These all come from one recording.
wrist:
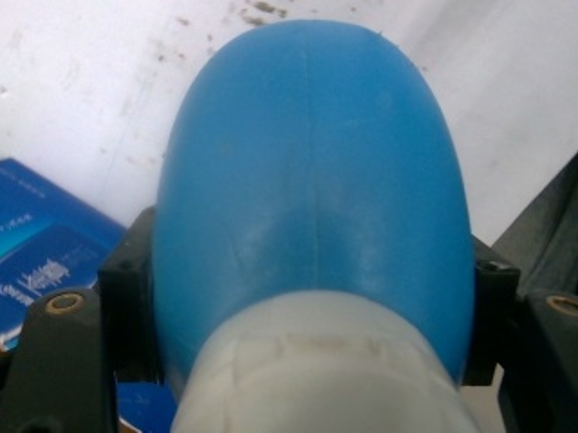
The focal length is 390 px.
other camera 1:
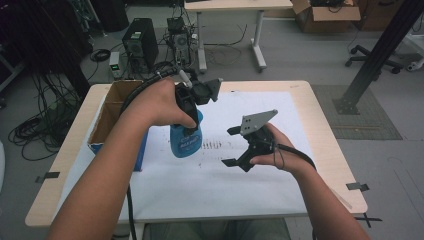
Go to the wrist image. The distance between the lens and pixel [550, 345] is 65 mm.
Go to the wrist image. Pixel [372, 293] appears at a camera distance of 65 mm.
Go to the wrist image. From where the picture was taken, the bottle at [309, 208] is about 68 mm away.
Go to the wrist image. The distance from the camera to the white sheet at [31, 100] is 315 mm.
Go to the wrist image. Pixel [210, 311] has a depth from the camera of 66 mm.
